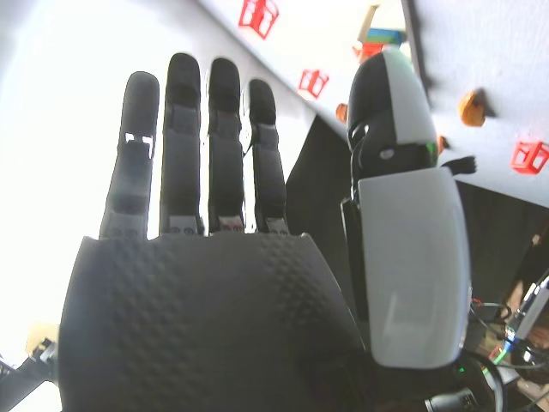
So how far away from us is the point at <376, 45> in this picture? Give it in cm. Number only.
28
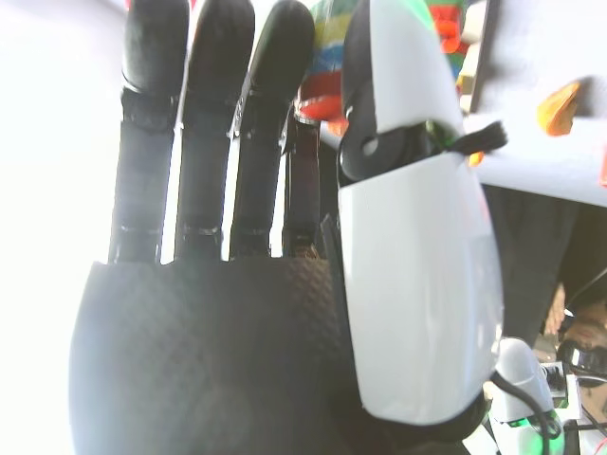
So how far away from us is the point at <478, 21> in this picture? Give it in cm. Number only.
16
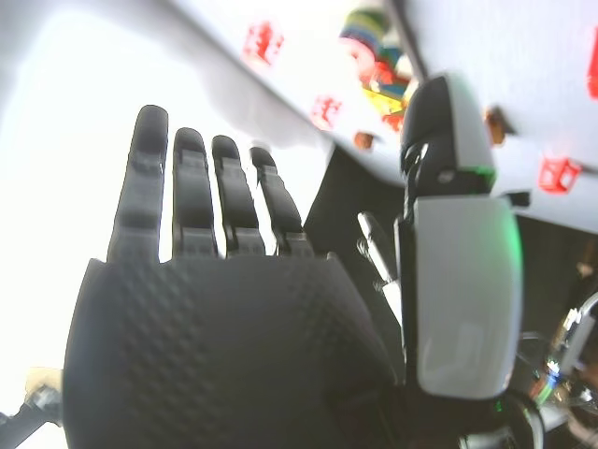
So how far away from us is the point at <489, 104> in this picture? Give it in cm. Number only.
35
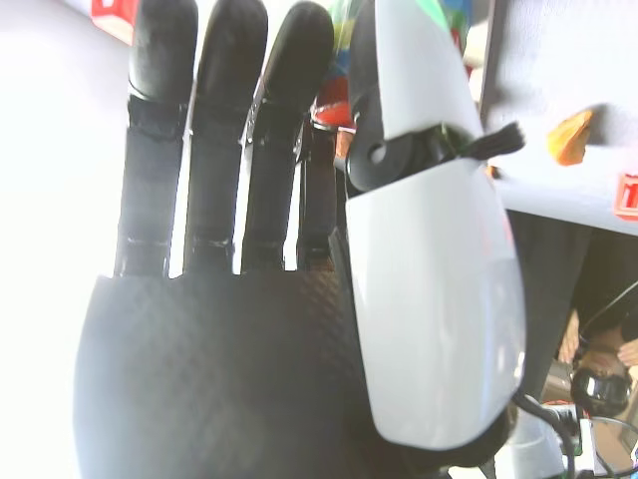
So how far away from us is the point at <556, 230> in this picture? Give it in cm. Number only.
98
